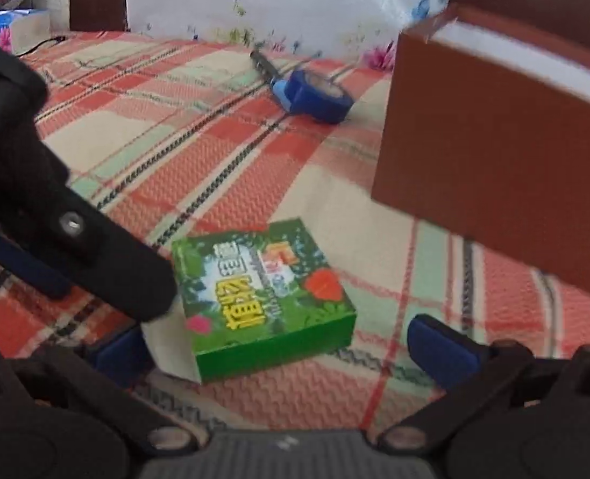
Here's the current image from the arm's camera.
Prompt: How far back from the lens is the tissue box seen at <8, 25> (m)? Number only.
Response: 0.413

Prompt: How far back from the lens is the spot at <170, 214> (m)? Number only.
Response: 0.203

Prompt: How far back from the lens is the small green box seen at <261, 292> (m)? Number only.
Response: 0.132

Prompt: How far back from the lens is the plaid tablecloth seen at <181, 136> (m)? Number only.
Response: 0.269

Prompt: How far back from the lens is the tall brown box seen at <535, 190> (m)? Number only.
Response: 0.178

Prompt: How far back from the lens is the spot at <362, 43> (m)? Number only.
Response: 0.440

